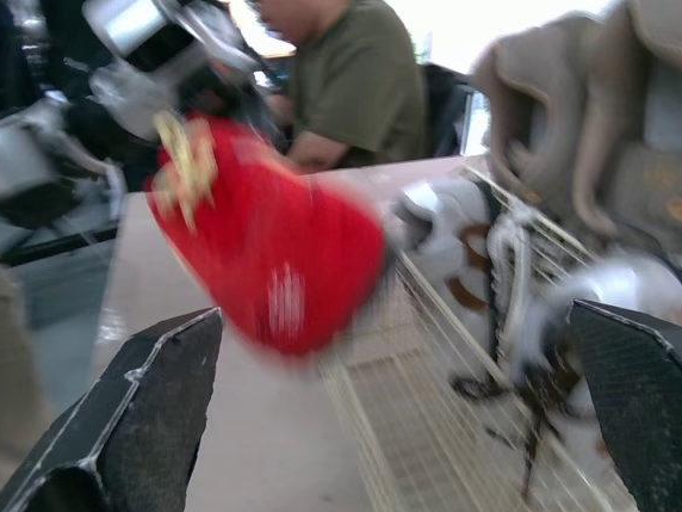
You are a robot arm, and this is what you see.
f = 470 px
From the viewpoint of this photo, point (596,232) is 10in away.
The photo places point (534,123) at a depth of 12in.
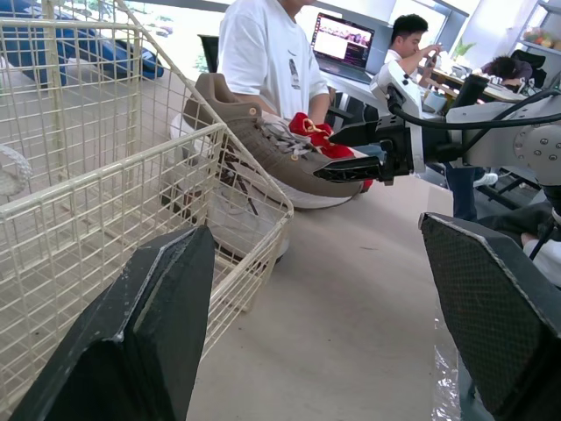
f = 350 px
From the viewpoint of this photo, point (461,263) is 3in away.
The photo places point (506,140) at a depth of 12in.
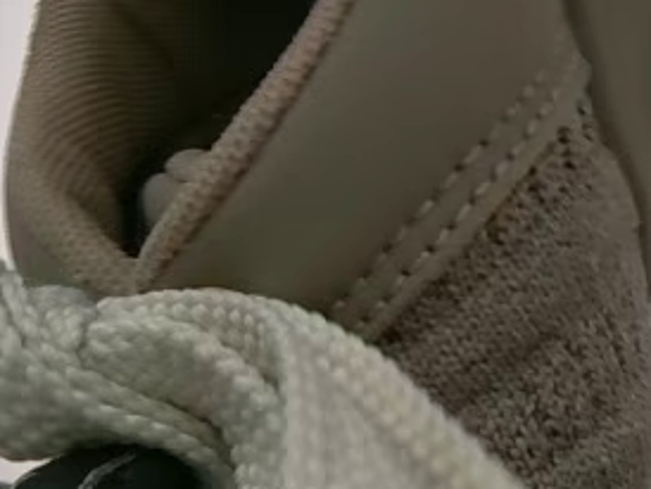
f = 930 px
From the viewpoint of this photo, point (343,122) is 3in away.
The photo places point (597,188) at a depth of 4in.
